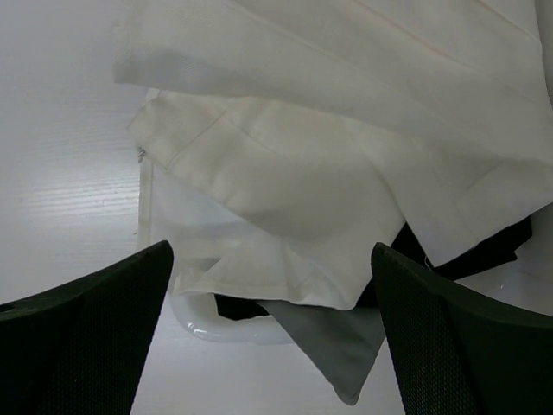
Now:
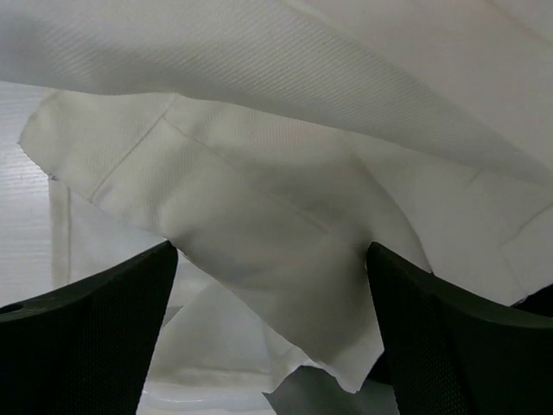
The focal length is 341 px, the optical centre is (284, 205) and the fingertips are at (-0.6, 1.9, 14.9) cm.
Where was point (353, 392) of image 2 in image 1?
[347, 309]
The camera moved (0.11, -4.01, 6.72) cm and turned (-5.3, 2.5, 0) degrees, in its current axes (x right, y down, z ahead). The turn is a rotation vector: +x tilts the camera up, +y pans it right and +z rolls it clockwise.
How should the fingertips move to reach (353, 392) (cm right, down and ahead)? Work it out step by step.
In image 1: (347, 309)
Lens distortion: small
Corrected for the turn = (347, 309) rotated by (5.3, -2.5, 0) degrees = (330, 275)
Parallax in y = 275 - 392 = -117 px
Pixels from centre = 275 - 205 = 70 px
Depth = (focal length * move down - pixels from centre * move ahead) / parallax = (341 * (-4.01) - 70 * 6.72) / (-117) = (-1367.41 - 470.4) / (-117) = -1837.81 / (-117) = 15.7 cm
Right of the camera = (x - centre x) * depth / focal length = (353 - 284) * 15.7 / 341 = 3.2 cm
Down from the camera = (y - centre y) * depth / focal length = (392 - 205) * 15.7 / 341 = 8.6 cm
From the fingertips = (right, down, depth) - fingertips = (3.2, 8.6, 15.7) - (-0.6, 1.9, 14.9) = (3.8, 6.7, 0.8) cm
Between the fingers? no
